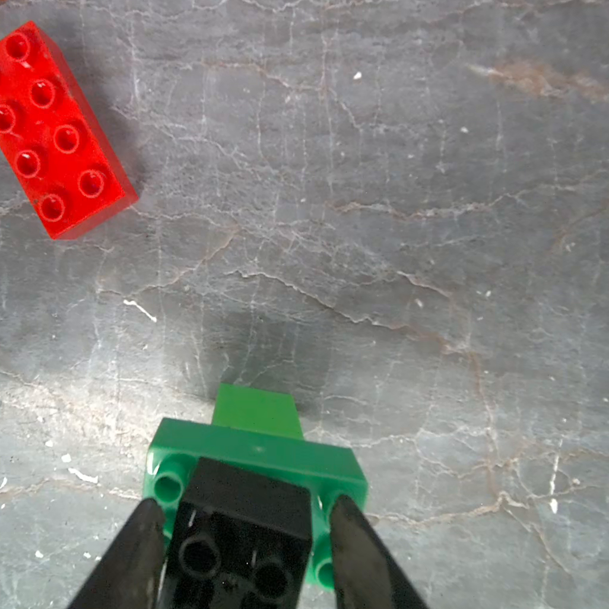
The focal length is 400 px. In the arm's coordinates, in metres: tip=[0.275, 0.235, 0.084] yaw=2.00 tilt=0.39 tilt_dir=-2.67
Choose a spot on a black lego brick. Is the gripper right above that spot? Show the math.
Black lego brick: pixel (243, 538)
Spot straight below the gripper: (248, 515)
Error right in the picture ≈ -0.001 m
Error up in the picture ≈ 0.000 m
Picture right, in the arm's axes = (cos(yaw), sin(yaw)) = (cos(2.00), sin(2.00)) = (-0.416, 0.909)
Picture up, in the arm's axes = (-sin(yaw), cos(yaw)) = (-0.909, -0.416)
Move = error right × picture right + error up × picture up = -0.001 × (-0.416, 0.909) + 0.000 × (-0.909, -0.416) = (0.000, -0.001) m
Target = tip + move = (0.275, 0.235) + (0.000, -0.001) = (0.275, 0.234) m
Length of the move = √(0.000² + (-0.001)²) = 0.001 m
Lined up (within 0.02 m)? 0.001 < 0.02, so yes
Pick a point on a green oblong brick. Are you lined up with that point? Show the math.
Green oblong brick: pixel (255, 446)
Spot straight below the gripper: (248, 515)
Error right in the picture ≈ 0.001 m
Error up in the picture ≈ 0.006 m
Picture right, in the arm's axes = (cos(yaw), sin(yaw)) = (cos(2.00), sin(2.00)) = (-0.416, 0.909)
Picture up, in the arm's axes = (-sin(yaw), cos(yaw)) = (-0.909, -0.416)
Move = error right × picture right + error up × picture up = 0.001 × (-0.416, 0.909) + 0.006 × (-0.909, -0.416) = (-0.006, -0.002) m
Target = tip + move = (0.275, 0.235) + (-0.006, -0.002) = (0.269, 0.233) m
Length of the move = √((-0.006)² + (-0.002)²) = 0.006 m
Lined up (within 0.02 m)? 0.006 < 0.02, so yes
